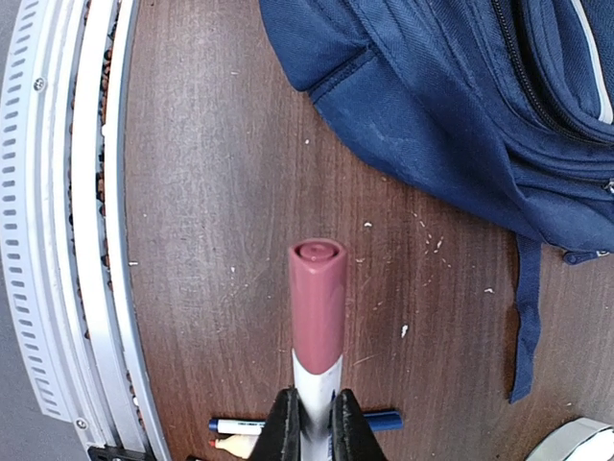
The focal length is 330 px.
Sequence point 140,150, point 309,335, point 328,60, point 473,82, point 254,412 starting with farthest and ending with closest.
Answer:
1. point 254,412
2. point 140,150
3. point 328,60
4. point 473,82
5. point 309,335

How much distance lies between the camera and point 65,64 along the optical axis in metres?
0.171

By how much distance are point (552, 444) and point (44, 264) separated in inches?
19.02

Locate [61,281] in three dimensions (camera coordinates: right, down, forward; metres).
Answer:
(-0.183, 0.039, 0.188)

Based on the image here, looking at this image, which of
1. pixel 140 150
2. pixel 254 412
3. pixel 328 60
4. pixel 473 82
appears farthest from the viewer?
pixel 254 412

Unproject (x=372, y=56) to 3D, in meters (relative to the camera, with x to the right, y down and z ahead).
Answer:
(0.027, -0.077, 0.131)

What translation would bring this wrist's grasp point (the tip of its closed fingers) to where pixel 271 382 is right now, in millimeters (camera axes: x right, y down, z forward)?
(-29, 51, 113)

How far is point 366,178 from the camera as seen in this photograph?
0.193 m

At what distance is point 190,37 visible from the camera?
17.8cm

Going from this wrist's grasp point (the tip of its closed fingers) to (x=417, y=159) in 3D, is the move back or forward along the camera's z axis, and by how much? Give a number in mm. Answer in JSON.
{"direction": "forward", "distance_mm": 62}

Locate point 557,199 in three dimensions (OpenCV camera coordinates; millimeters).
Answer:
(122, -15, 129)

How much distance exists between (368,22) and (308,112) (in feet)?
0.256

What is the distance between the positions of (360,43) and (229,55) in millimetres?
95

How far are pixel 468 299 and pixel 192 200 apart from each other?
195mm

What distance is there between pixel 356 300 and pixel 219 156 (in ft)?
0.403

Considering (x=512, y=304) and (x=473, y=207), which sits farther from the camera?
(x=512, y=304)

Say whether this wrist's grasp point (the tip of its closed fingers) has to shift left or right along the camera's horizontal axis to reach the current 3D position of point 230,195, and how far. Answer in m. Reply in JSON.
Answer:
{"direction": "left", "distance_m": 0.050}

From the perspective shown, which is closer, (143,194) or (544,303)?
(143,194)

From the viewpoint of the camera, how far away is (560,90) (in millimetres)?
100

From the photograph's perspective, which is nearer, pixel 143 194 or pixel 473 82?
pixel 473 82

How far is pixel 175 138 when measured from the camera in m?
0.185

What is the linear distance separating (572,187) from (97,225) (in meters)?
0.287

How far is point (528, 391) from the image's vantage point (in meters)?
0.216

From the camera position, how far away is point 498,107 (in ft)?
0.390

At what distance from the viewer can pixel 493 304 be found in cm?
20.7

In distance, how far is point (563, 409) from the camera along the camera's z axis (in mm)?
228

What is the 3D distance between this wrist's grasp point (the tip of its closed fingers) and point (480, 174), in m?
0.122
